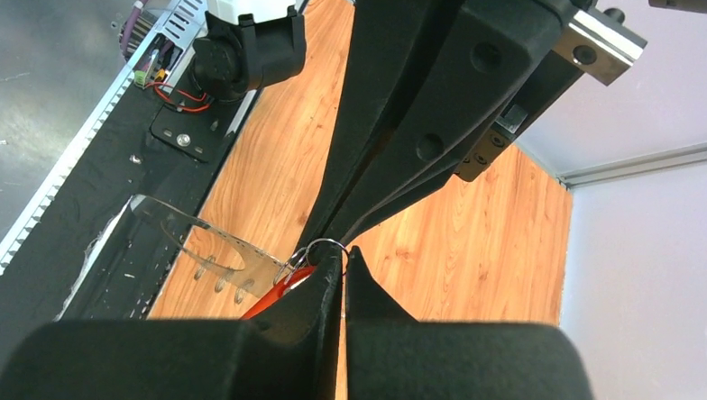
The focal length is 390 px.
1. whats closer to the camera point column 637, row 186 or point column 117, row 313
Point column 117, row 313
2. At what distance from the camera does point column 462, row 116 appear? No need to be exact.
~10 cm
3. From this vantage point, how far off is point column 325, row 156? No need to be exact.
~53 cm
